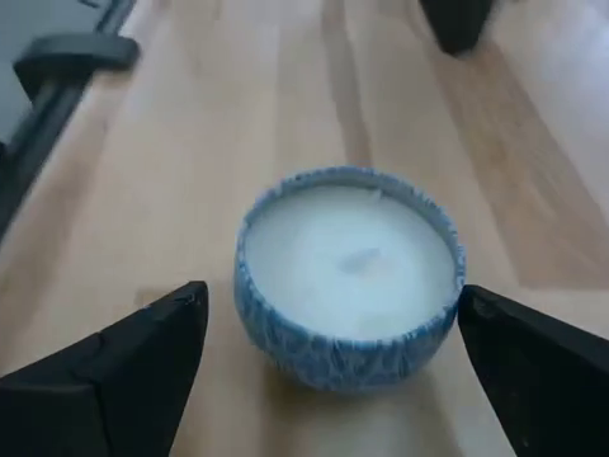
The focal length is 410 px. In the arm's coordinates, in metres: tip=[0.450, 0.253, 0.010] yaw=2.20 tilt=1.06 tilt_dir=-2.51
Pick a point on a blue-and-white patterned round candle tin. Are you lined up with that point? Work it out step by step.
Blue-and-white patterned round candle tin: pixel (353, 354)
Spot straight below the gripper: (332, 335)
Error right in the image: about 0.001 m
Error up in the image: about -0.018 m
Image right, in the arm's axes = (cos(yaw), sin(yaw)) = (cos(2.20), sin(2.20)) = (-0.589, 0.808)
Image up, in the arm's axes = (-sin(yaw), cos(yaw)) = (-0.808, -0.589)
Move = error right * image right + error up * image up = 0.001 * (-0.589, 0.808) + (-0.018) * (-0.808, -0.589) = (0.014, 0.011) m
Target = tip + move = (0.450, 0.253) + (0.014, 0.011) = (0.464, 0.264) m
Distance to move = sqrt(0.014^2 + 0.011^2) = 0.018 m
Lined up (within 0.02 m)? 0.018 < 0.02, so yes
